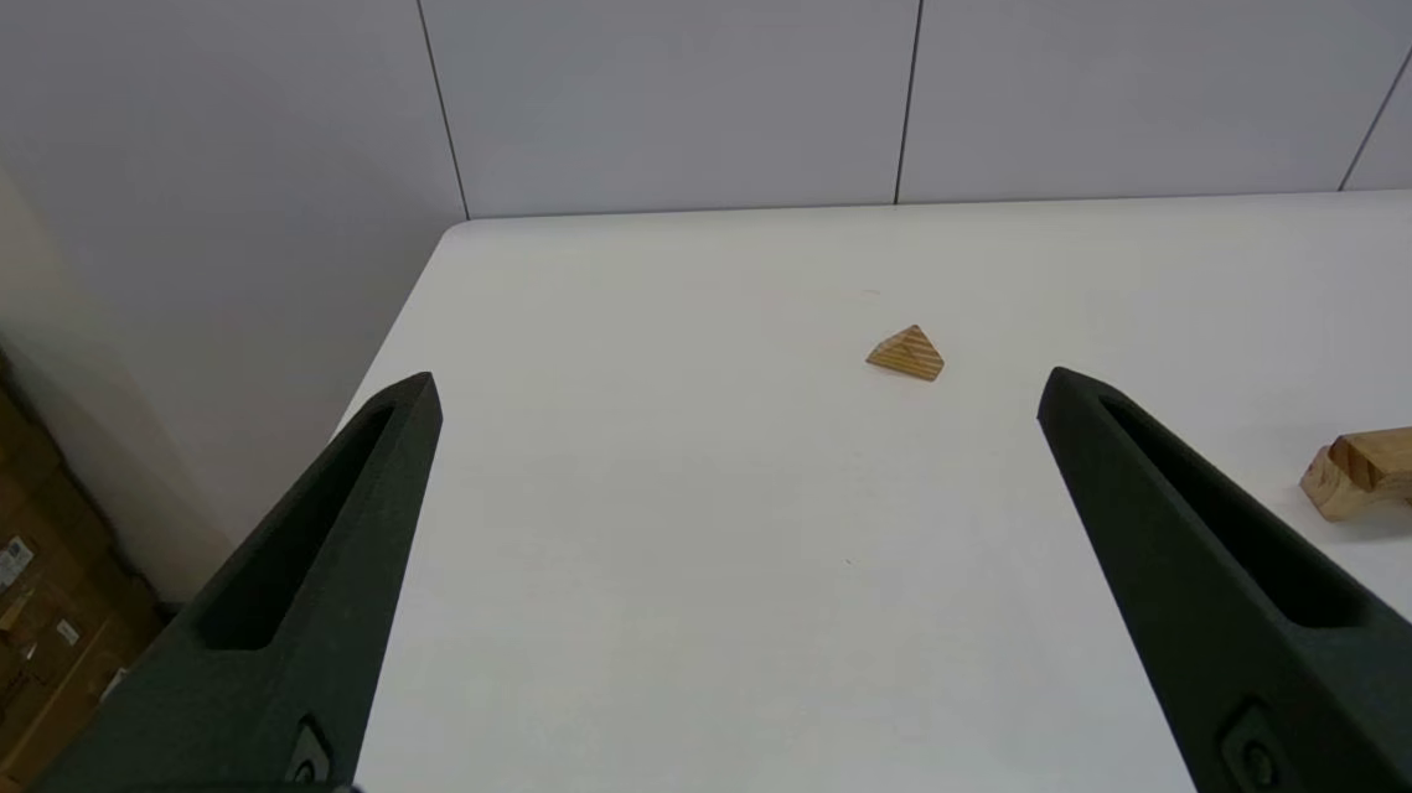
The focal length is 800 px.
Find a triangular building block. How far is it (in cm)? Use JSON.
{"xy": [906, 354], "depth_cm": 54.4}
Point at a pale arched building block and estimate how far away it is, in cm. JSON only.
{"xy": [1328, 482], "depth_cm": 42.2}
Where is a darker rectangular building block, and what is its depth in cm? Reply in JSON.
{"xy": [1411, 455], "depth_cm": 39.7}
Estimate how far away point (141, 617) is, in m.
1.084
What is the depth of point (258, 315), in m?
0.796
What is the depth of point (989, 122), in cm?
67.9
